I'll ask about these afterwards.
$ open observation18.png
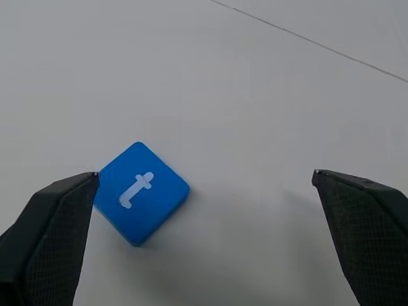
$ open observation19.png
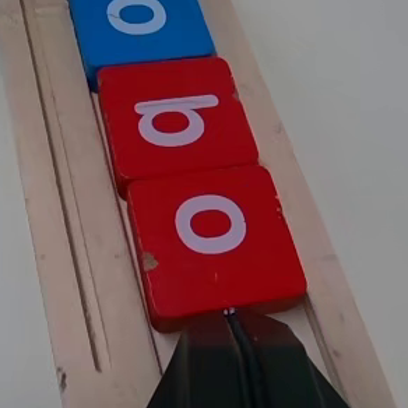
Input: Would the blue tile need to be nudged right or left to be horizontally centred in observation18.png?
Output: right
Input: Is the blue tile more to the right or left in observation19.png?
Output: left
